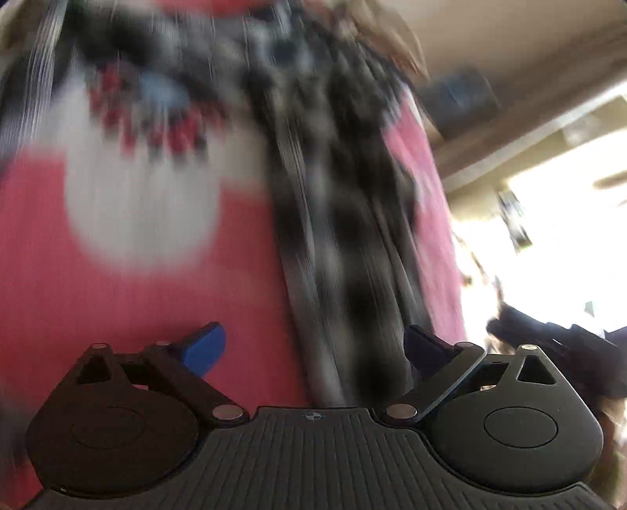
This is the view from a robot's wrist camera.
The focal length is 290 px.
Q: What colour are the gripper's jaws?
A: Dark grey or black
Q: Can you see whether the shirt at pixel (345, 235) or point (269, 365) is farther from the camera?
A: The shirt at pixel (345, 235)
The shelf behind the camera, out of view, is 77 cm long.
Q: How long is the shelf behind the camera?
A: The shelf behind the camera is 77 cm long.
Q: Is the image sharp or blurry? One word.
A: Blurry
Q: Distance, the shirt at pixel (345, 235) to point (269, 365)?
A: 11.2 centimetres
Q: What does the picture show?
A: A dark gripper is in front of a plaid garment lying on pink and white fabric, with a bright area to the right.
